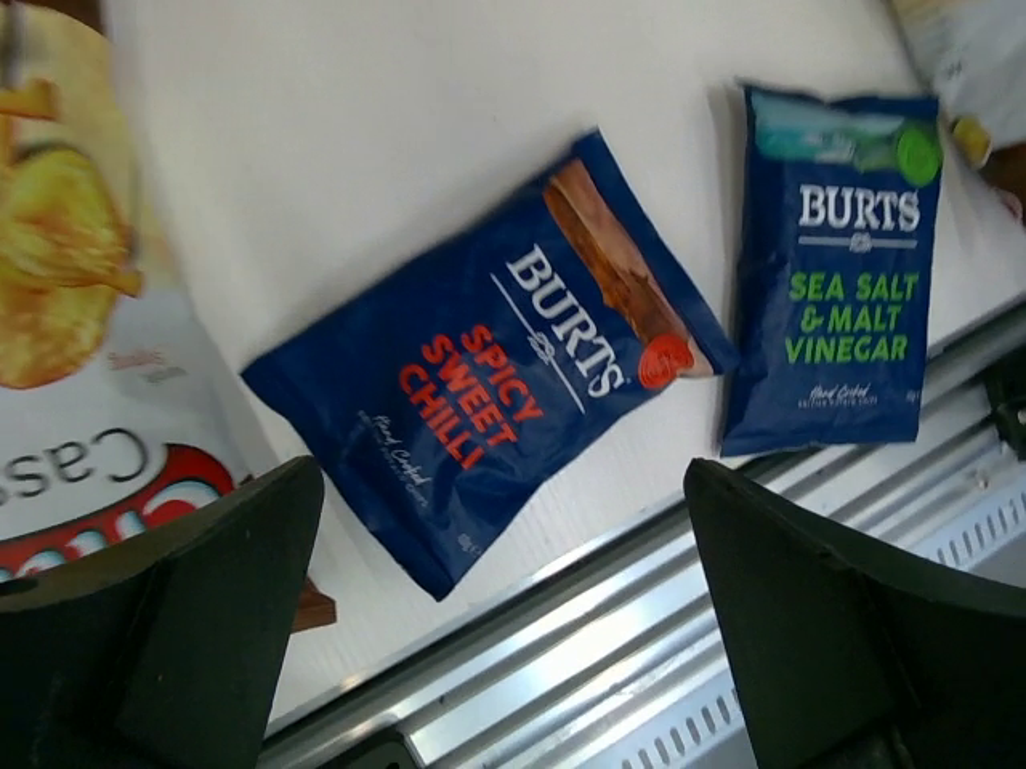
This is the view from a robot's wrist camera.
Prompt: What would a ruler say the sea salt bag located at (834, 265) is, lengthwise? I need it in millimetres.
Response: 187mm

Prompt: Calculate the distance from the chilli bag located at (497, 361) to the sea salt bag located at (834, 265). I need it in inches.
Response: 7.3in

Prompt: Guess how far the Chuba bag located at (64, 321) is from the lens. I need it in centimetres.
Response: 19.6cm

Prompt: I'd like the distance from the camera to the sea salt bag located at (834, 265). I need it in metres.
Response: 0.321m

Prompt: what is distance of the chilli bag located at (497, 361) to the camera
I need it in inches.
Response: 10.8in

